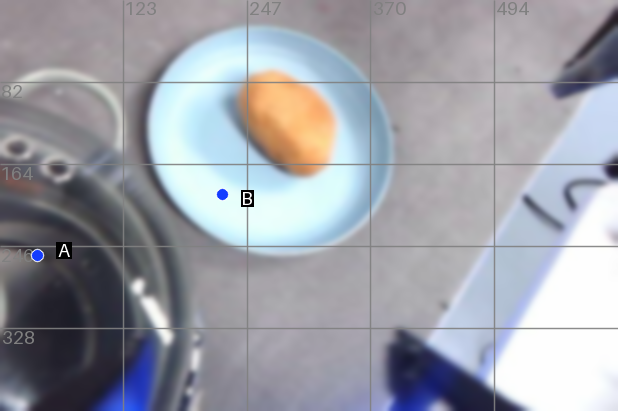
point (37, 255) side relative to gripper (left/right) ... left
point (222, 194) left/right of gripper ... left
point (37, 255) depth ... 388 millimeters
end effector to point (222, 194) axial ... 340 millimeters
